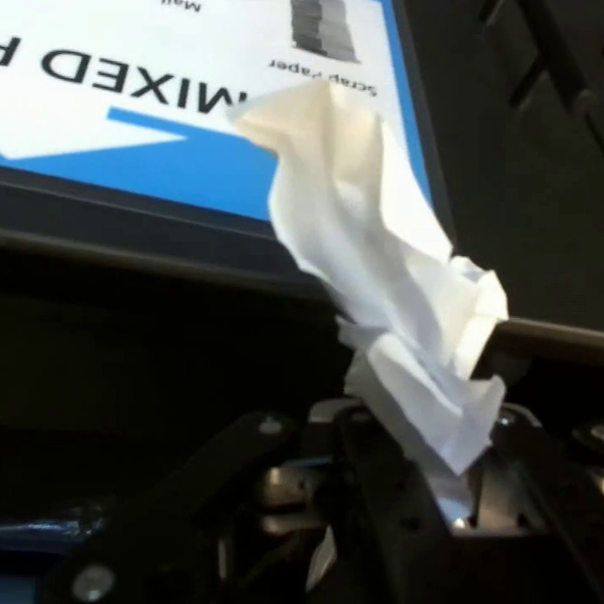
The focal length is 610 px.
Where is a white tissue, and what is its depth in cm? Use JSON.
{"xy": [422, 304], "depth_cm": 12.7}
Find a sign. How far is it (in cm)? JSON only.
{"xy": [79, 91], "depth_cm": 20.6}
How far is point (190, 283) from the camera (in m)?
0.185
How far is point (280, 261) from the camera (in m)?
0.191
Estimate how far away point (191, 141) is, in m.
0.208
